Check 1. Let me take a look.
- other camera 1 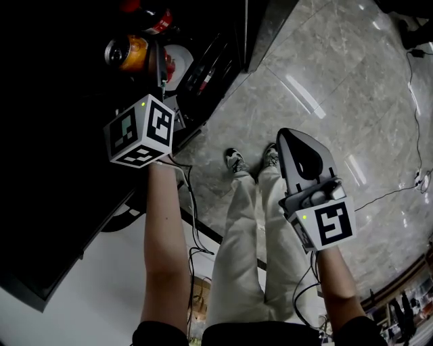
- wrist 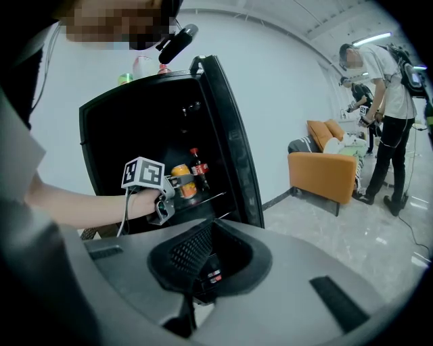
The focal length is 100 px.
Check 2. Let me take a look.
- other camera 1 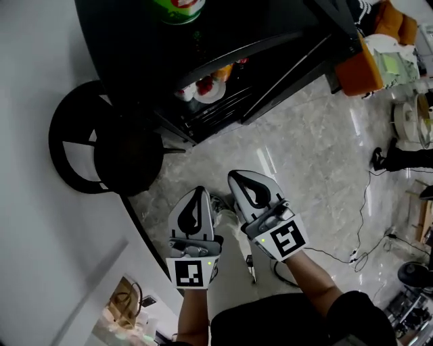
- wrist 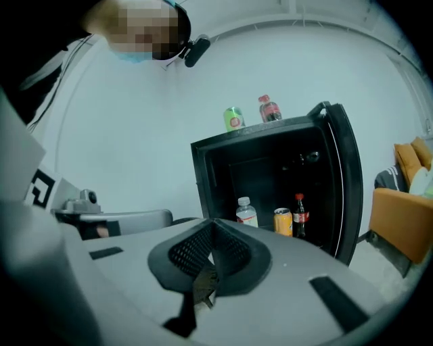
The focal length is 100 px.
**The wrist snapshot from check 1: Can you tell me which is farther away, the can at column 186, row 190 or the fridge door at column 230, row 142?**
the can

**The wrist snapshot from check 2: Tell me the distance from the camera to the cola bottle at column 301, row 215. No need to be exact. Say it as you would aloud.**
twenty-six centimetres

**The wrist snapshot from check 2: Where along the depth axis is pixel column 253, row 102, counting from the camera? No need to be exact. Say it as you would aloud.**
seventy-two centimetres

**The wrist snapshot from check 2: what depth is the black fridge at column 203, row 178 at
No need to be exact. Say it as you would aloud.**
twenty-five centimetres

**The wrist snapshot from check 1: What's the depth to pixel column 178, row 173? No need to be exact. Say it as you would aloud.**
thirty-one centimetres

